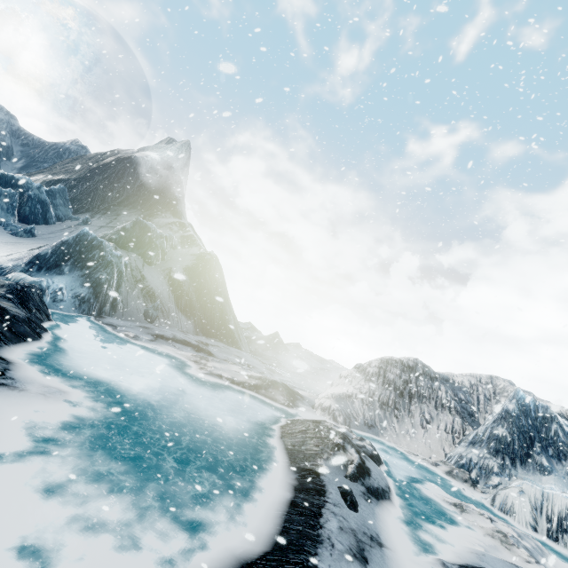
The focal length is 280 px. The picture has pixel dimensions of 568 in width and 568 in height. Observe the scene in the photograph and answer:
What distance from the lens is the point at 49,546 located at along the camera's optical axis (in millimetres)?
3488

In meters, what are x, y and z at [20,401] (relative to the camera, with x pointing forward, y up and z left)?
(6.09, -2.52, 5.65)

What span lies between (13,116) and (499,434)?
10791cm

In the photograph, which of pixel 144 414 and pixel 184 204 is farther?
pixel 184 204

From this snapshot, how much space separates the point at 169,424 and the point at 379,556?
19.6 ft

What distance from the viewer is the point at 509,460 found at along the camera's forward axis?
44.7 ft

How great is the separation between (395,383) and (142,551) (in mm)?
17827

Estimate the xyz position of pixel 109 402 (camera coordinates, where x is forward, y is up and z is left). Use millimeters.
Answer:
(7938, -3311, 4874)

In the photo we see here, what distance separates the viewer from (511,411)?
15852 millimetres

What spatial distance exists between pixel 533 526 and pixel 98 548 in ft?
43.8

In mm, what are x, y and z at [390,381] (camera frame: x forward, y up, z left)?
(18844, -6448, -7096)

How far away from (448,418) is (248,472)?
15.5 metres

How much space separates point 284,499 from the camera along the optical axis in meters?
6.01

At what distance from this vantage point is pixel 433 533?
7168 mm

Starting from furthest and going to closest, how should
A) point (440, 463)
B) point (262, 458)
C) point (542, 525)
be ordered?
point (440, 463), point (542, 525), point (262, 458)

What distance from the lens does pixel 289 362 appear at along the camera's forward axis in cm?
4316

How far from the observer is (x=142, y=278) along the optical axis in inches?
1113

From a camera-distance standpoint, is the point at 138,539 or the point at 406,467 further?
the point at 406,467

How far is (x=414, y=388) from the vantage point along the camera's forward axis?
18.7 meters

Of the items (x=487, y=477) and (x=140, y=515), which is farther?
(x=487, y=477)

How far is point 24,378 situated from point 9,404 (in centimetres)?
148

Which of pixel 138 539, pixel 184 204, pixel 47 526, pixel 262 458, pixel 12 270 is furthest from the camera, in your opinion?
pixel 184 204

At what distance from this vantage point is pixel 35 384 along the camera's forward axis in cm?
700
